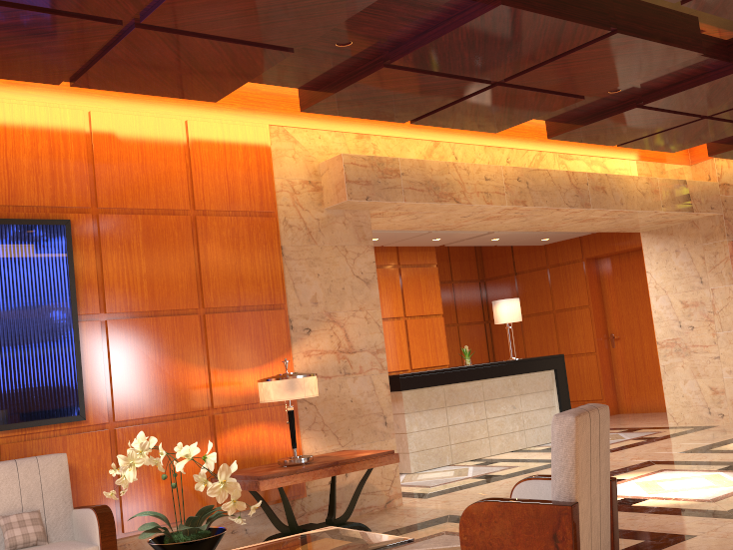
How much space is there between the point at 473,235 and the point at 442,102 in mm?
5499

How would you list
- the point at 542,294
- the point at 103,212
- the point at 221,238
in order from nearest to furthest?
the point at 103,212
the point at 221,238
the point at 542,294

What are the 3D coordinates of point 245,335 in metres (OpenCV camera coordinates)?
(-0.99, 0.50, 7.29)

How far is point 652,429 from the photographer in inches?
466

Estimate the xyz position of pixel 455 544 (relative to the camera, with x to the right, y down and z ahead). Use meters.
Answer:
(0.61, 1.85, 6.07)

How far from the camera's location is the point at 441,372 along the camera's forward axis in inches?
418

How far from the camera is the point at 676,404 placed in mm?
12137

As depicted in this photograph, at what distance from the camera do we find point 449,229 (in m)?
10.1

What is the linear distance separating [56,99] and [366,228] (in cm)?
296

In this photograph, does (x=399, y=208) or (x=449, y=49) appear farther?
(x=399, y=208)

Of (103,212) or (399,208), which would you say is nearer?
(103,212)

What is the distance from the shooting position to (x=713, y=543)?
520 centimetres

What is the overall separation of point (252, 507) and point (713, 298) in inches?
376

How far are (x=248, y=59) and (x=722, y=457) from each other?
604 cm

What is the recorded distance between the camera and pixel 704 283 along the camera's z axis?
1175 cm

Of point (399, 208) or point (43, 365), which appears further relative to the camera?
point (399, 208)

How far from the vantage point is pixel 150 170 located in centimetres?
701

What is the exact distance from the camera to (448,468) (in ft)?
33.7

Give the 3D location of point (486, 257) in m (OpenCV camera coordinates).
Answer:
(2.30, -0.34, 16.79)

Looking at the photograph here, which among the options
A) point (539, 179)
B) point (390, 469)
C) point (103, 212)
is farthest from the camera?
point (539, 179)

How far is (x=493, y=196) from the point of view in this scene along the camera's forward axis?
8.90 m

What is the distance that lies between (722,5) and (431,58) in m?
1.88

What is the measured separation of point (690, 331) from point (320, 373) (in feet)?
21.0
